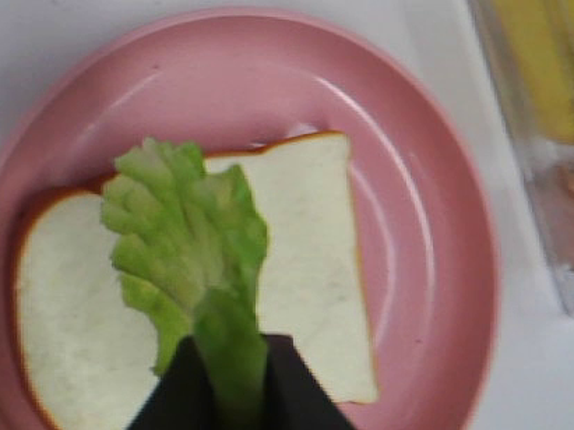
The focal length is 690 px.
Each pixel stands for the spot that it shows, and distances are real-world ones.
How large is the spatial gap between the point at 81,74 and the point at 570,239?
0.765ft

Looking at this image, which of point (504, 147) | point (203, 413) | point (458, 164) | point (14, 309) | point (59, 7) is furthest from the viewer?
point (504, 147)

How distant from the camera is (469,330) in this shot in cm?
29.5

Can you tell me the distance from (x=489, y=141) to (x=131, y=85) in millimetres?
174

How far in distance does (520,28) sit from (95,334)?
8.61 inches

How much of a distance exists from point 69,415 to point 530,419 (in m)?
0.22

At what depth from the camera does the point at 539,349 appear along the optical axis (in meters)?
0.35

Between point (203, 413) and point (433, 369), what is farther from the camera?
point (433, 369)

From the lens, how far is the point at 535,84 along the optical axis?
314mm

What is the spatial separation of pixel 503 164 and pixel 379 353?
0.366ft

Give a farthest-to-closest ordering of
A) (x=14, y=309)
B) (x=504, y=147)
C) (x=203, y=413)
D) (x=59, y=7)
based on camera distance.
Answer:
(x=504, y=147), (x=59, y=7), (x=14, y=309), (x=203, y=413)

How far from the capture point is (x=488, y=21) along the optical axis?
12.84 inches

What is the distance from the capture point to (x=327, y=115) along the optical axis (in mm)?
283

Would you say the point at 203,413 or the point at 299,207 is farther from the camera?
the point at 299,207

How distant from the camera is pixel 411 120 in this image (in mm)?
283

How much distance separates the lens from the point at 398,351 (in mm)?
301

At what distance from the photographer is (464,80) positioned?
12.88 inches

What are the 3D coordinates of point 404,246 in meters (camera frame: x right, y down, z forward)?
(0.050, 0.013, 0.300)

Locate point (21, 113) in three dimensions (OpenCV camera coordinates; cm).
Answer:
(-9.6, -3.7, 24.2)

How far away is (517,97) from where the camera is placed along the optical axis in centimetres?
33.1

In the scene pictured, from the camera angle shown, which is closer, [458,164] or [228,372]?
[228,372]

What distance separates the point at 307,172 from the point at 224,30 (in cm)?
6.1

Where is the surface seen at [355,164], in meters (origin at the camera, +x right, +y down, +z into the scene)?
(0.028, -0.021, 0.289)
